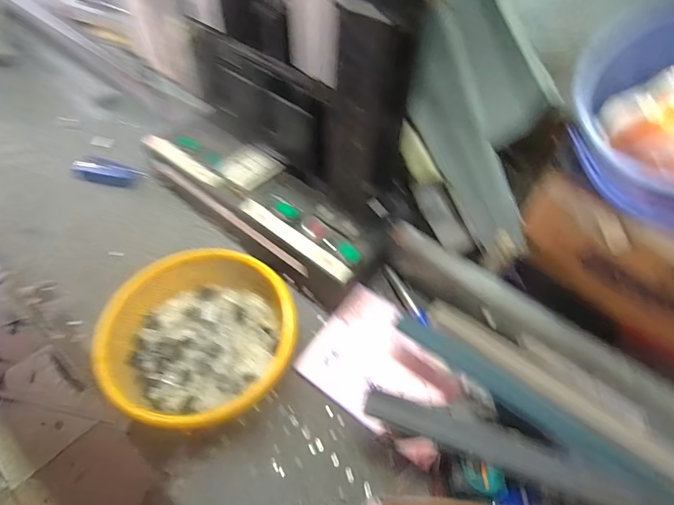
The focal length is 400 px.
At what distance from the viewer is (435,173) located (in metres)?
0.584

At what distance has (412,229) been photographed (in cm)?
59.4

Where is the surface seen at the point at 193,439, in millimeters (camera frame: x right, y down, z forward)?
(-171, 223, 477)

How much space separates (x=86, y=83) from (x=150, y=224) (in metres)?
0.538

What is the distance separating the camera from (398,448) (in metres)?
0.477

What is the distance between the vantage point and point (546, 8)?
1.905ft

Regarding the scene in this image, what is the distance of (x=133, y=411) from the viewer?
1.412ft

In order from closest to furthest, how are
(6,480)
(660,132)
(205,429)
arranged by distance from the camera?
1. (660,132)
2. (205,429)
3. (6,480)

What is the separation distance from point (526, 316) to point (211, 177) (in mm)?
515

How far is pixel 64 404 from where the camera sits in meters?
1.397

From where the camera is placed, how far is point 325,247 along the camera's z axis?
0.579m

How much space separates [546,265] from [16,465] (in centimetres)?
161.3

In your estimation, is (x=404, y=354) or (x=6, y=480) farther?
(x=6, y=480)

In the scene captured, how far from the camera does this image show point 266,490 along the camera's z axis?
1.482 ft

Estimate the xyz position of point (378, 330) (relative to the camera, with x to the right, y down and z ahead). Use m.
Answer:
(0.060, 0.114, 0.584)

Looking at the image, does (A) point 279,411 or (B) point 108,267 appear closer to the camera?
(A) point 279,411

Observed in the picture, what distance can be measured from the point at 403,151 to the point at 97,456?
1.339 m

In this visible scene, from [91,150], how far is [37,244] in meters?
0.232

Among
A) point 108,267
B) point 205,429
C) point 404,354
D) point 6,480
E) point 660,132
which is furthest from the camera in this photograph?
point 6,480

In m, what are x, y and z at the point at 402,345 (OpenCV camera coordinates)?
(0.092, 0.131, 0.565)

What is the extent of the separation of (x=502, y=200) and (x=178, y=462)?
529mm

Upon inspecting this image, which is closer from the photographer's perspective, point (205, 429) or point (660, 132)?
point (660, 132)

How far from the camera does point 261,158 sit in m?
0.652
